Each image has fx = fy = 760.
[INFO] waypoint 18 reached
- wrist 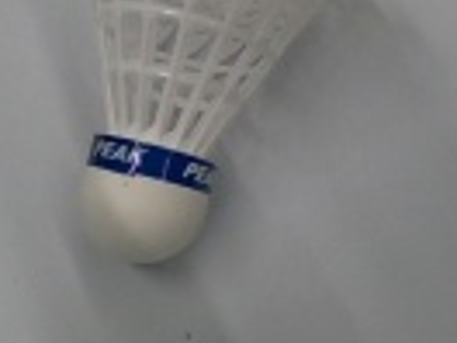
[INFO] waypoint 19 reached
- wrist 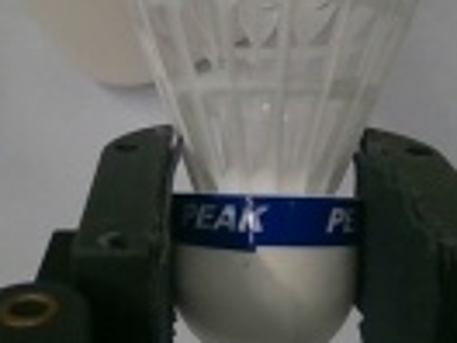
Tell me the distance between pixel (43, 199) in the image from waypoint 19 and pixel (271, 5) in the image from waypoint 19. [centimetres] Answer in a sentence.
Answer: A straight line from pixel (43, 199) in the image from waypoint 19 to pixel (271, 5) in the image from waypoint 19 would be 20.3cm long.
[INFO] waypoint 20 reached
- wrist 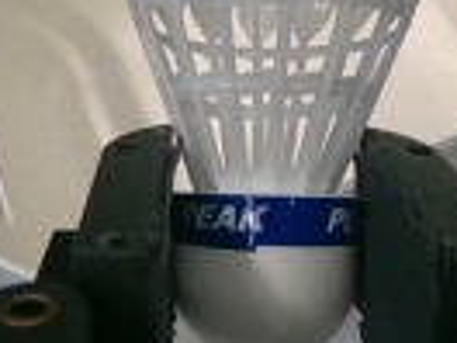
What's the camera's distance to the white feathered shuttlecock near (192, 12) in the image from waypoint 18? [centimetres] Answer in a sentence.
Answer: The white feathered shuttlecock near (192, 12) in the image from waypoint 18 has a depth from the camera of 13.7cm.
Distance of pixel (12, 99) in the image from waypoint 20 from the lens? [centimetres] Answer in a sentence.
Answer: The camera is separated from pixel (12, 99) in the image from waypoint 20 by 30.6cm.
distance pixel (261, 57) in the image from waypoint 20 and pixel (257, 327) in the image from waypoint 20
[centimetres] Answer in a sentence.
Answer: The direct distance between pixel (261, 57) in the image from waypoint 20 and pixel (257, 327) in the image from waypoint 20 works out to 3.1cm.
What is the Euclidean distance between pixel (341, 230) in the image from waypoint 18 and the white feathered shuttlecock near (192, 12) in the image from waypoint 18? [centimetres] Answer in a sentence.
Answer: The direct distance between pixel (341, 230) in the image from waypoint 18 and the white feathered shuttlecock near (192, 12) in the image from waypoint 18 works out to 5.7cm.
